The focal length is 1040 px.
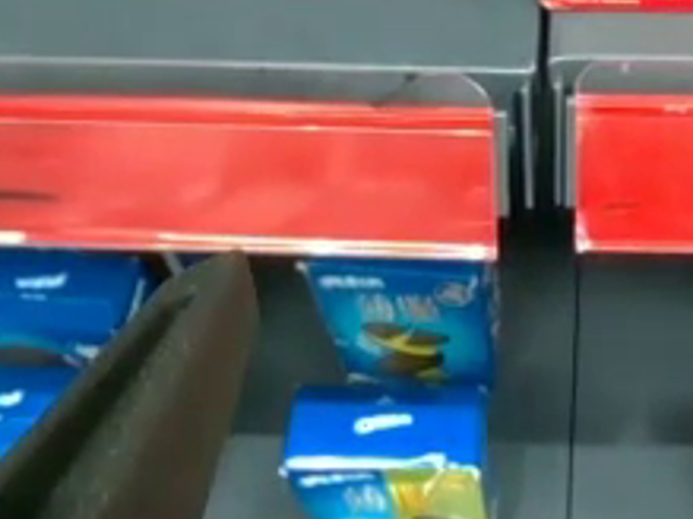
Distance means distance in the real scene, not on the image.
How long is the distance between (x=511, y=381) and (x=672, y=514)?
13.6 centimetres

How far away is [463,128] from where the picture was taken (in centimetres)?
26.6

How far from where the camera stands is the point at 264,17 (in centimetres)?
28.2

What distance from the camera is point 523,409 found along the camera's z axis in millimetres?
654

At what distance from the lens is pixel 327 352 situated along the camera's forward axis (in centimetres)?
69.0

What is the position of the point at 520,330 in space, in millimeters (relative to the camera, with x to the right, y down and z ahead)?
(117, 48, 686)

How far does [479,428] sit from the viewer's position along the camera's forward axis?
1.735ft

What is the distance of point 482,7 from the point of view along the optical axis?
0.27 metres

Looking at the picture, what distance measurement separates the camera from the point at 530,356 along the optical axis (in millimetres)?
674

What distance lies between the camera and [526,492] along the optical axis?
624mm

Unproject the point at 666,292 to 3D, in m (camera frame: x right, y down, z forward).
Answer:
(0.216, 0.022, 0.677)

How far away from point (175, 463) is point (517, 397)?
1.885 feet

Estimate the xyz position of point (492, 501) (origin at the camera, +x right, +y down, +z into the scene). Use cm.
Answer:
(8.1, 13.6, 56.9)

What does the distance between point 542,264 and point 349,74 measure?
0.46 m

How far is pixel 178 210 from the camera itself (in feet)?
0.98

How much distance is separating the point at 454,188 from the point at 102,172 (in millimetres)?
91
